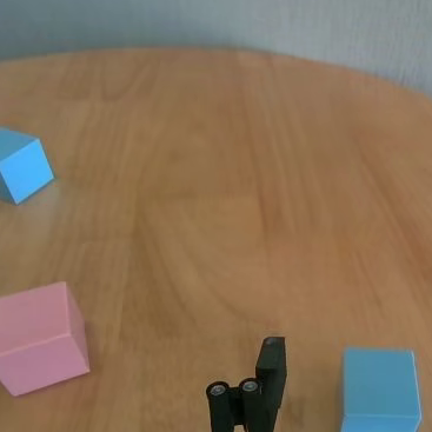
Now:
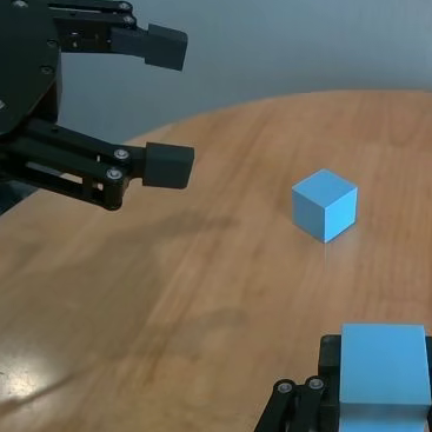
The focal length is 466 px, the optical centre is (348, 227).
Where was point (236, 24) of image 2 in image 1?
out of view
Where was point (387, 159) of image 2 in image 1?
[97, 114]
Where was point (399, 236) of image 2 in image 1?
[105, 182]
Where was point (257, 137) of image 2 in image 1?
out of view
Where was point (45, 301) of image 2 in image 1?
out of view
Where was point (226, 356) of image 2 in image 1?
out of view
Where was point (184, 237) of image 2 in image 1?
out of view
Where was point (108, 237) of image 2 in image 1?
out of view
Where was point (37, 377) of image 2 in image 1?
out of view
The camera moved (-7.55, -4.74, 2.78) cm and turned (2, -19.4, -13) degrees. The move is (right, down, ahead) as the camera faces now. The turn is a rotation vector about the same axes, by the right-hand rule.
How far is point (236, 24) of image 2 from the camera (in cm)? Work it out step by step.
Match in image 1: out of view, so can't triangulate
Estimated depth ≈ 66.7 cm
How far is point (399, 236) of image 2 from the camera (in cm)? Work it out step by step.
Match in image 1: (105, 182)
Lens distortion: small
Without the rotation = (105, 182) rotated by (-2, 19.4, 13) degrees = (293, 171)
Shift in x = 293 - 399 = -106 px
Pixels from centre = 293 - 348 = -55 px
Depth = (focal length · move right - pixels from centre · move ahead) / shift = (466 · (-7.55) - (-55) · 2.78) / (-106) = (-3518.3 - (-152.9)) / (-106) = -3365.4 / (-106) = 31.7 cm
